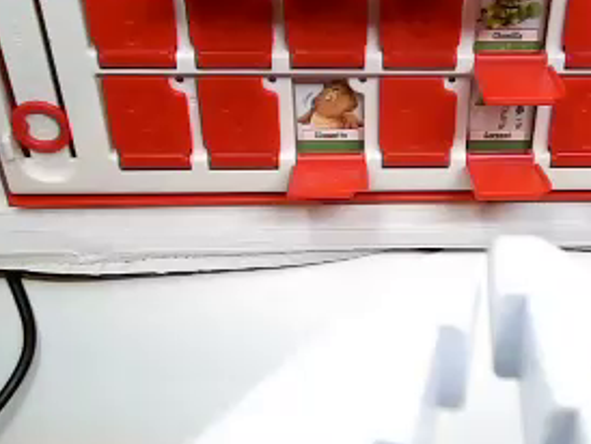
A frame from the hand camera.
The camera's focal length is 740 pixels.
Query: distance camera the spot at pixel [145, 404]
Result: 0.299 meters
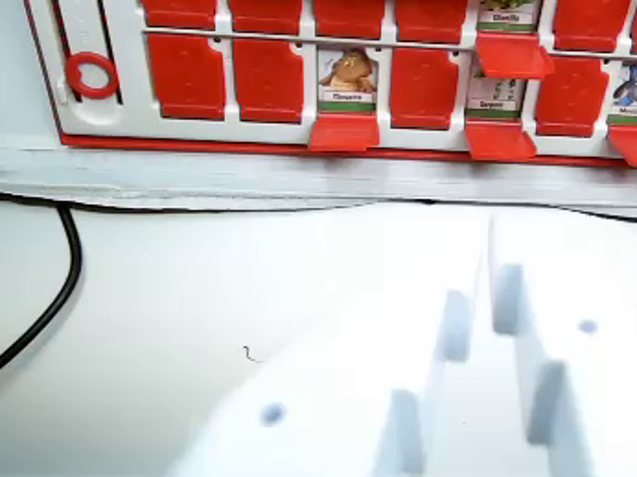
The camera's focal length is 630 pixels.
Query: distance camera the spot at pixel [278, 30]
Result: 0.248 meters
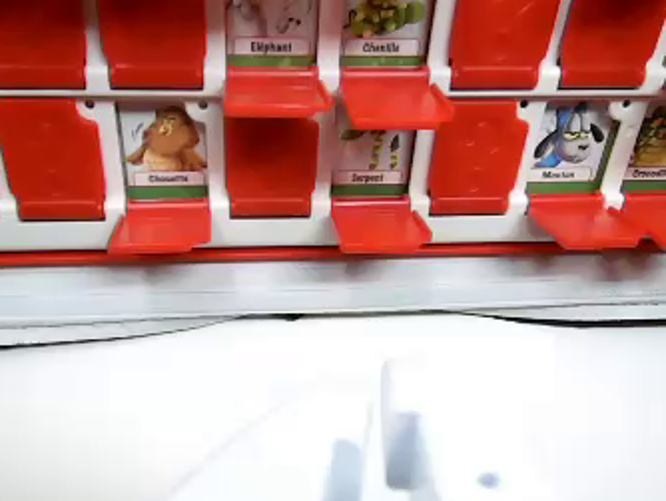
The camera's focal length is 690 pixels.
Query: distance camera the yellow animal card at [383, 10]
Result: 0.199 meters
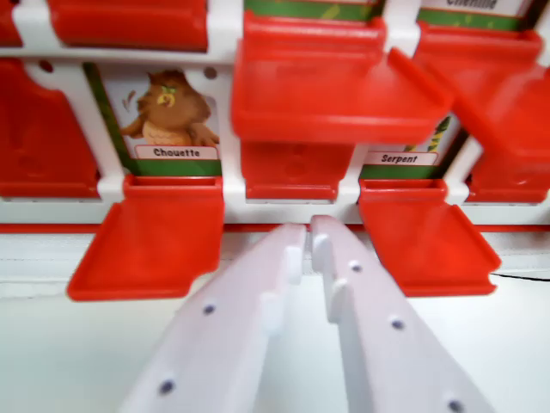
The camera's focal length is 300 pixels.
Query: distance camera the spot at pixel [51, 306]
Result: 0.110 meters
